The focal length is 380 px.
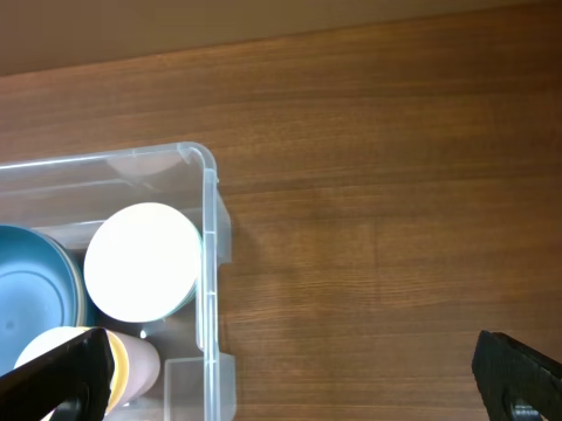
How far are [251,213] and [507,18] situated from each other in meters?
0.45

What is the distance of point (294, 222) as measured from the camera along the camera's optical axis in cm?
45.1

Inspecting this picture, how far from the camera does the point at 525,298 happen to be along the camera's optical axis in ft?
1.29

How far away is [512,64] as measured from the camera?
1.595 ft

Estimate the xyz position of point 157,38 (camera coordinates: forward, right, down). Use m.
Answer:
(0.531, -0.170, -0.239)

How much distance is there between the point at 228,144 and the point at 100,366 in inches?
16.63

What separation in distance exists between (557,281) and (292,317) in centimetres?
29.3

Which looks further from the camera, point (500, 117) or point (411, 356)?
point (500, 117)

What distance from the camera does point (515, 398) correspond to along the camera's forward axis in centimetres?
7.8

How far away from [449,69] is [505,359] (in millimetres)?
502

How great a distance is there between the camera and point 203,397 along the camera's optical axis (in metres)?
0.40

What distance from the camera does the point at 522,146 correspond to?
1.471 feet

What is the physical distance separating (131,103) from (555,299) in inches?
22.67

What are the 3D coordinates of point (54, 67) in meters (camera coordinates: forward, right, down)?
(0.570, -0.330, -0.210)

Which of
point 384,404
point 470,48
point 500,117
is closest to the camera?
point 384,404

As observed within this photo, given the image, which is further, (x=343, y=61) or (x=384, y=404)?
(x=343, y=61)

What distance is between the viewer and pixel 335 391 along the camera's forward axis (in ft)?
1.27

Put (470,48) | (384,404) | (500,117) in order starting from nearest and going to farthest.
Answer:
(384,404), (500,117), (470,48)

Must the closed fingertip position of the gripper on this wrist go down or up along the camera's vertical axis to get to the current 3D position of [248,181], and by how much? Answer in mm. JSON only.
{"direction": "up", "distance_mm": 70}

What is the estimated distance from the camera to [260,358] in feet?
1.34

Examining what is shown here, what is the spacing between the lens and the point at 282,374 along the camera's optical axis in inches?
15.73

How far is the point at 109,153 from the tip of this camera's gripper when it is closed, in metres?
0.32

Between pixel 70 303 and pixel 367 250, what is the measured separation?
326 millimetres

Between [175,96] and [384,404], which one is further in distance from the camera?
[175,96]

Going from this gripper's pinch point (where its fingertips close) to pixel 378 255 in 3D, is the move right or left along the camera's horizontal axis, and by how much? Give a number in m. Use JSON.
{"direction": "right", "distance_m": 0.106}

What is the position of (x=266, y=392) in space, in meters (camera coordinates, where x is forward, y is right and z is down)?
(0.396, -0.015, 0.190)

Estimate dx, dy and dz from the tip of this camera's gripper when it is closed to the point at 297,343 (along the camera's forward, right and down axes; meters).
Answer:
(0.313, 0.014, 0.108)
